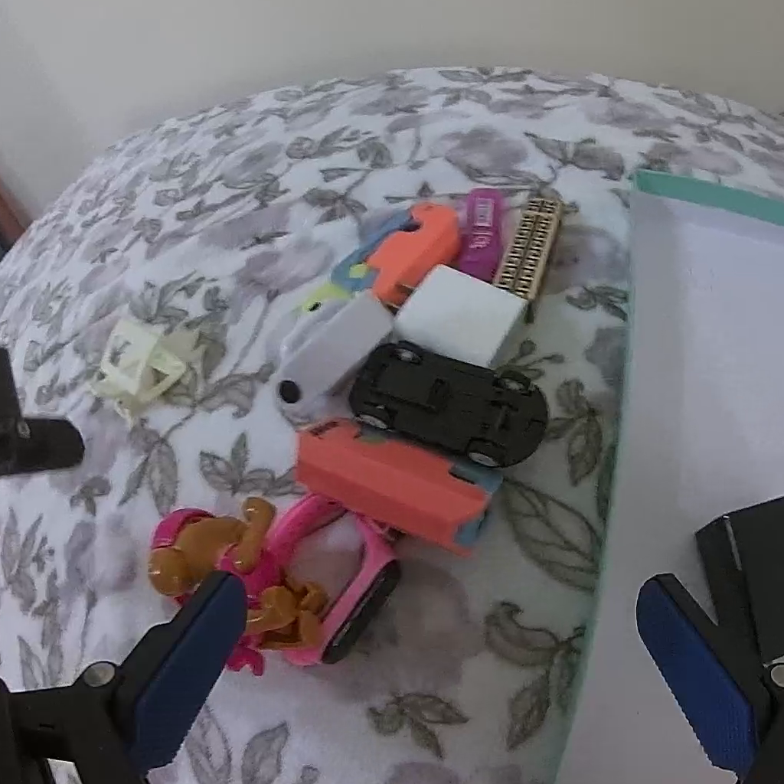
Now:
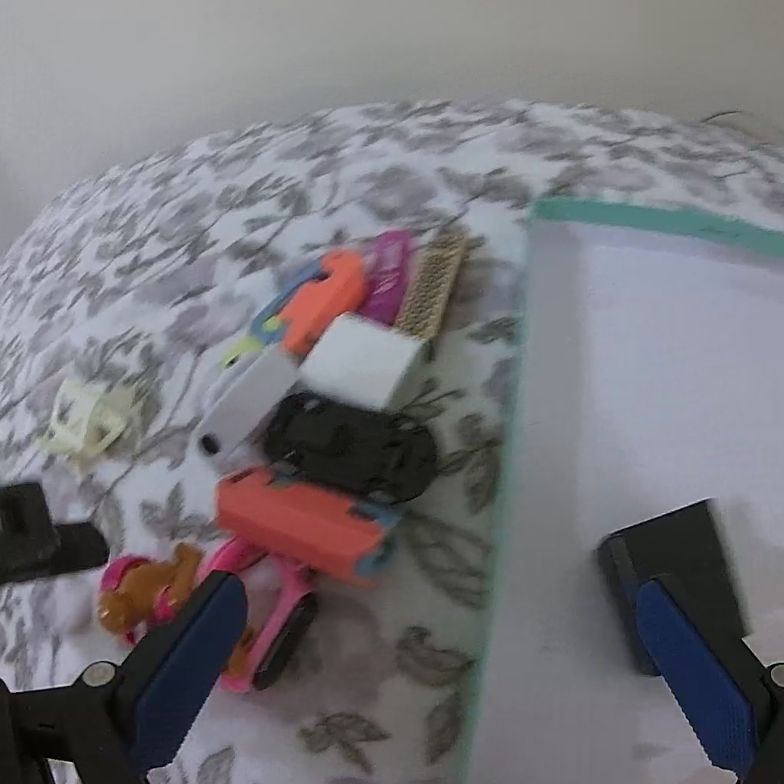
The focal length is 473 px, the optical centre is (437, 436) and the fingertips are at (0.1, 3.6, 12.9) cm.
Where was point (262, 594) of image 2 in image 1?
[341, 557]
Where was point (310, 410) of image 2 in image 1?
[407, 361]
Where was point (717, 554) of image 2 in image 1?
out of view
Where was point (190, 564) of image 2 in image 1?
[261, 521]
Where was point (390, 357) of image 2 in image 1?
[495, 313]
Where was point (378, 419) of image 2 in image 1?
[481, 376]
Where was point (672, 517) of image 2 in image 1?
[779, 502]
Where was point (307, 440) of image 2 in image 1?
[400, 394]
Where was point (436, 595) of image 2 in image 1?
[530, 569]
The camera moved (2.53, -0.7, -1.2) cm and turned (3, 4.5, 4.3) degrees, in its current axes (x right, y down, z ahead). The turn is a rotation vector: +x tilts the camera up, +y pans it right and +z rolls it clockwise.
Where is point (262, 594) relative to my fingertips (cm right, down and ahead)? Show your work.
Match in image 1: (341, 557)
Lens distortion: too large to triangulate
Depth ≈ 18.3 cm
Right of the camera ≈ -7.4 cm
Down from the camera ≈ 6.7 cm
From the fingertips = (right, down, depth) - fingertips = (-7.4, 6.7, 18.3) - (0.1, 3.6, 12.9) = (-7.5, 3.1, 5.4) cm
Between the fingers? no
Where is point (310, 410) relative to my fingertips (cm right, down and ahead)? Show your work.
Match in image 1: (407, 361)
Lens distortion: small
With the camera's turn undone = (407, 361) rotated by (-3, -4.5, -4.3) degrees = (365, 390)
Parallax in x = 365 - 310 = 55 px
Pixels from centre = 365 - 437 = -72 px
Depth = (focal length · move right - pixels from centre · move ahead) / parallax = (473 · 2.53 - (-72) · (-1.2)) / 55 = (1196.69 - 86.4) / 55 = 1110.29 / 55 = 20.2 cm
Right of the camera ≈ -5.6 cm
Down from the camera ≈ -1.1 cm
From the fingertips = (right, down, depth) - fingertips = (-5.6, -1.1, 20.2) - (0.1, 3.6, 12.9) = (-5.7, -4.7, 7.3) cm
Between the fingers? no
